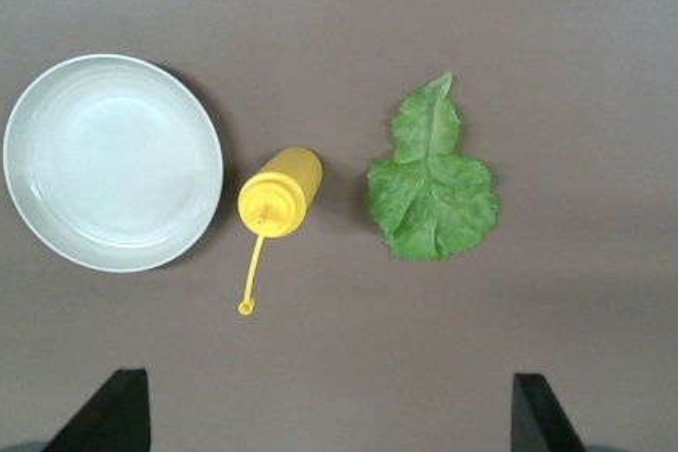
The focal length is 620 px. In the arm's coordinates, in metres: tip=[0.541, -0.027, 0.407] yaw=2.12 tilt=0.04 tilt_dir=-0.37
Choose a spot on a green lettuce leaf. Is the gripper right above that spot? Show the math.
Green lettuce leaf: pixel (432, 184)
Going straight down, the gripper lands at: (375, 167)
Gap right in the image ~ 0.051 m
Gap up in the image ~ -0.015 m
Image right, in the arm's axes = (cos(yaw), sin(yaw)) = (cos(2.12), sin(2.12)) = (-0.522, 0.853)
Image up, in the arm's axes = (-sin(yaw), cos(yaw)) = (-0.853, -0.522)
Move = gap right * image right + gap up * image up = 0.051 * (-0.522, 0.853) + (-0.015) * (-0.853, -0.522) = (-0.014, 0.051) m
Goal = tip + move = (0.541, -0.027) + (-0.014, 0.051) = (0.527, 0.024) m
Length of the move = sqrt((-0.014)**2 + 0.051**2) = 0.053 m
Lined up (within 0.02 m)? 0.053 >= 0.02, so no
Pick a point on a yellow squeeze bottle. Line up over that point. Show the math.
Yellow squeeze bottle: pixel (282, 192)
Going straight down, the gripper lands at: (375, 167)
Gap right in the image ~ -0.061 m
Gap up in the image ~ 0.004 m
Image right, in the arm's axes = (cos(yaw), sin(yaw)) = (cos(2.12), sin(2.12)) = (-0.522, 0.853)
Image up, in the arm's axes = (-sin(yaw), cos(yaw)) = (-0.853, -0.522)
Move = gap right * image right + gap up * image up = -0.061 * (-0.522, 0.853) + 0.004 * (-0.853, -0.522) = (0.028, -0.054) m
Goal = tip + move = (0.541, -0.027) + (0.028, -0.054) = (0.569, -0.081) m
Length of the move = sqrt(0.028**2 + (-0.054)**2) = 0.061 m
Lined up already (within 0.02 m)? 0.061 >= 0.02, so no
